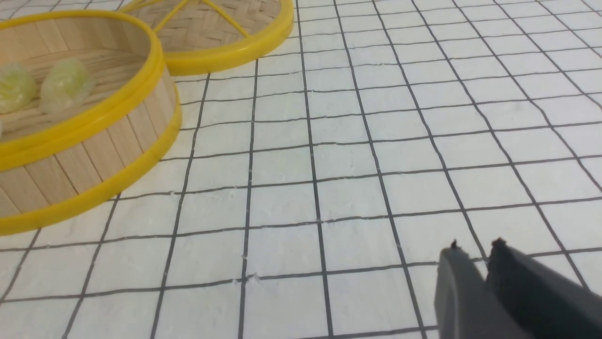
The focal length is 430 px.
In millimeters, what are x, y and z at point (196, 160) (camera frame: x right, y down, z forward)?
(-91, -14, 339)

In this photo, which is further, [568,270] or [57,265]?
[57,265]

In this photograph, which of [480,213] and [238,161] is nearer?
[480,213]

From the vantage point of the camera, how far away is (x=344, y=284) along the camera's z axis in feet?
0.81

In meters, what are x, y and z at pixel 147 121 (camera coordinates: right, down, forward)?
(-0.119, -0.041, 0.315)

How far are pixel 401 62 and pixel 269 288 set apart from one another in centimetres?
28.3

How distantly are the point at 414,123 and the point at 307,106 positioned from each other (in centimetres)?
9.6

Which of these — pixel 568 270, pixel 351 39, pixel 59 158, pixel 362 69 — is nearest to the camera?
pixel 568 270

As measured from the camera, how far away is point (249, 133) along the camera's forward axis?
0.36 meters

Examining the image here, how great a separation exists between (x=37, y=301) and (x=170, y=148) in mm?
147

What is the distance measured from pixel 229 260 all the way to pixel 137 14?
357mm

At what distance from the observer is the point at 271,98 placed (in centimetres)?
39.9

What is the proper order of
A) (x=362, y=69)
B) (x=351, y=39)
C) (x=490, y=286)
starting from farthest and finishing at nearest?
1. (x=351, y=39)
2. (x=362, y=69)
3. (x=490, y=286)

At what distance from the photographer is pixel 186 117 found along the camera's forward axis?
0.38 metres

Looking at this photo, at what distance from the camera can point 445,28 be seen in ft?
1.58

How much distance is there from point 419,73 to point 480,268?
0.23 meters

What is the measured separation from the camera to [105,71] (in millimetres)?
400

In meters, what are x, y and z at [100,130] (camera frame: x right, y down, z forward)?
(-0.137, -0.031, 0.281)

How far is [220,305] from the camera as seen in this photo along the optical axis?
243 mm

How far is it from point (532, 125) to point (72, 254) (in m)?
0.35

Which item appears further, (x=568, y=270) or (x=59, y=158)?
(x=59, y=158)

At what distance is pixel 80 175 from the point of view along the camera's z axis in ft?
0.94

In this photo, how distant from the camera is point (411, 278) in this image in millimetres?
248
